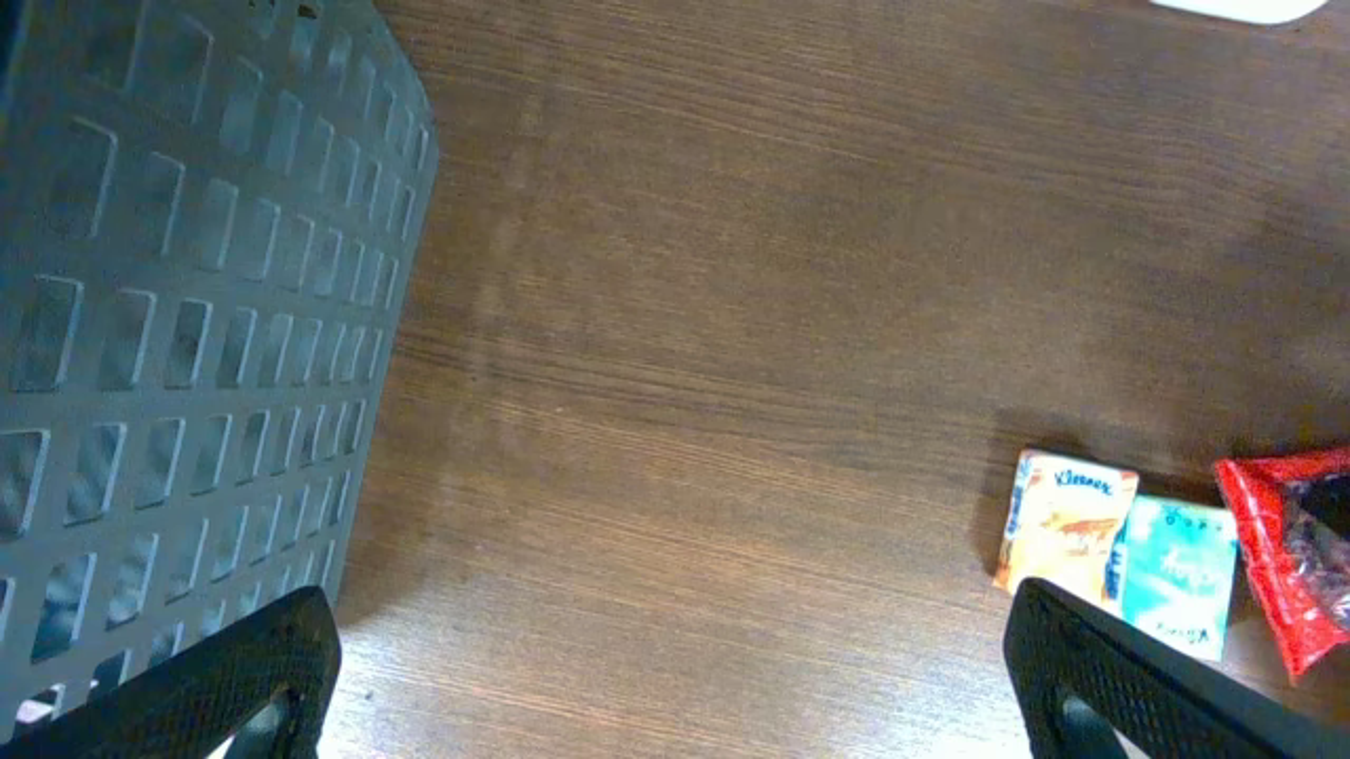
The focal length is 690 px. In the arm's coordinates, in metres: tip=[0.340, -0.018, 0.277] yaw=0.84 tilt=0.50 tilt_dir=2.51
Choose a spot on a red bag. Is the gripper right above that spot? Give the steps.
Red bag: at (1254, 477)
Where the gripper would land: (701, 462)
Gap right in the picture ≈ 0.281 m
Gap up in the picture ≈ -0.002 m
Picture right, in the arm's axes = (cos(yaw), sin(yaw)) = (cos(0.84), sin(0.84)) = (0.667, 0.745)
Picture up, in the arm's axes = (-sin(yaw), cos(yaw)) = (-0.745, 0.667)
Move = gap right * picture right + gap up * picture up = 0.281 * (0.667, 0.745) + (-0.002) * (-0.745, 0.667) = (0.189, 0.208) m
Goal = tip + move = (0.340, -0.018) + (0.189, 0.208) = (0.529, 0.190) m
Distance to move = sqrt(0.189^2 + 0.208^2) = 0.281 m
Lined up (within 0.02 m)? 0.281 >= 0.02, so no
